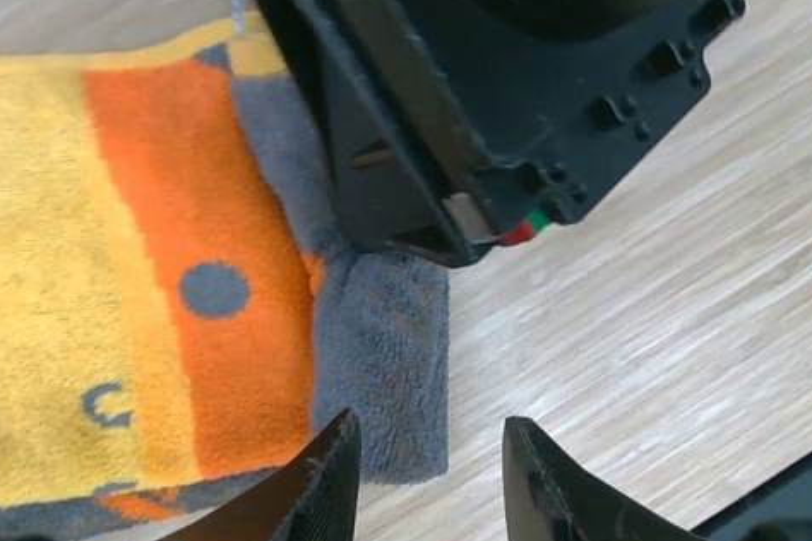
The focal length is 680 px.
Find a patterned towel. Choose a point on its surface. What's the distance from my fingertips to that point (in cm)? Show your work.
Where the fingertips would meet: pixel (436, 433), depth: about 14.9 cm
Patterned towel: pixel (139, 305), depth: about 20.3 cm
Ahead = object depth - fingertip depth = 20.3 - 14.9 = 5.4 cm
Right of the fingertips: about -9.1 cm
Down from the fingertips: about -3.2 cm
Straight-line distance = sqrt(ahead^2 + right^2 + down^2) = sqrt(5.4^2 + (-9.1)^2 + (-3.2)^2) = 11.1 cm
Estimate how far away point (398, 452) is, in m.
0.193
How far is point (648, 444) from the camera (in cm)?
23.5
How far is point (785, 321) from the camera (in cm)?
23.6
